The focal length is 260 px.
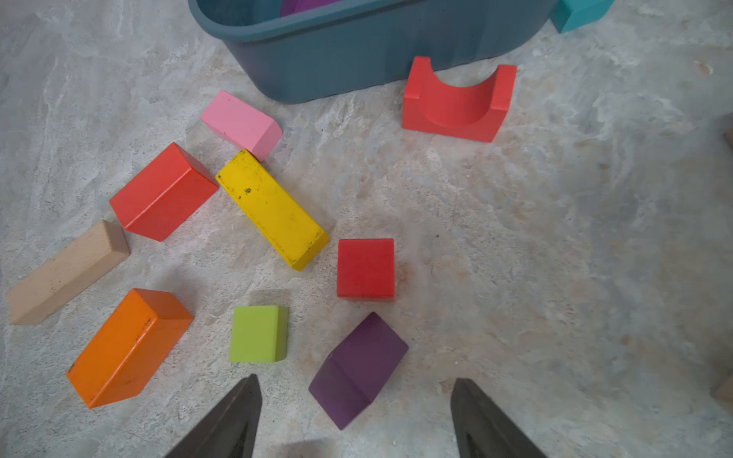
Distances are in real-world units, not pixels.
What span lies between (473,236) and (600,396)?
96 mm

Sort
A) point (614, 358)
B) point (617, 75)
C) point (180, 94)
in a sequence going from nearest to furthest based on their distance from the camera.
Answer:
point (614, 358)
point (617, 75)
point (180, 94)

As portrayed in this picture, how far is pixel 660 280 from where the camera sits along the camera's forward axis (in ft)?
0.446

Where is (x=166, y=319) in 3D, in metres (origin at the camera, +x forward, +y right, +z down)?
(0.157, -0.117, 0.046)

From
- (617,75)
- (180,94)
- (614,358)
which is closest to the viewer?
(614,358)

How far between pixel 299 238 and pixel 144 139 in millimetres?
188

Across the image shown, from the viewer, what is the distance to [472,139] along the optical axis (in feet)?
0.570

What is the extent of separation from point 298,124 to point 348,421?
0.621 feet

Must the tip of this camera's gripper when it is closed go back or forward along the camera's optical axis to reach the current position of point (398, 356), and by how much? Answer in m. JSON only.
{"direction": "forward", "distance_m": 0.048}

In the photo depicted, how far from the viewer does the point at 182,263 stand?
190mm

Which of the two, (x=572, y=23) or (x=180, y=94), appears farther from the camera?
(x=180, y=94)

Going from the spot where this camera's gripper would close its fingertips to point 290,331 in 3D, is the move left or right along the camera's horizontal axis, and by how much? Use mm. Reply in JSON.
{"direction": "left", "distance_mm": 43}

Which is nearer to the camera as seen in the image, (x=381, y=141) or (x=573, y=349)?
(x=573, y=349)

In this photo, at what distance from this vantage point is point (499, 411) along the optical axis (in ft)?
0.247

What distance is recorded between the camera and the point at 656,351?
0.129 m

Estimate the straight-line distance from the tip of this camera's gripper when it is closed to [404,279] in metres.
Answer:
0.075

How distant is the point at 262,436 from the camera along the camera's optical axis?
6.00 inches

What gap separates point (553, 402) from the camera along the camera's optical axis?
0.132 metres

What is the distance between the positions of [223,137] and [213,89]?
0.055 metres

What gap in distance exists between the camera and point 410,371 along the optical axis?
0.481 feet

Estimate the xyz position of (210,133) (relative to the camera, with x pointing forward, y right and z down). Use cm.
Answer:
(21.7, -12.4, -8.4)

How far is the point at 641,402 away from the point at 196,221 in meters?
0.286

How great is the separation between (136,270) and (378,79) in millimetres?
228

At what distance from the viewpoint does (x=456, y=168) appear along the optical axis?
171 mm

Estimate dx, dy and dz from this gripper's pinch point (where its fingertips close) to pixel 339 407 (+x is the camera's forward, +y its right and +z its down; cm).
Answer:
(3.7, -0.9, 3.0)

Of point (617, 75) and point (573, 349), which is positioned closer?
point (573, 349)

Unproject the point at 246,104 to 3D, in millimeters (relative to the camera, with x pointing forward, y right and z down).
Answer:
(197, -85, -97)
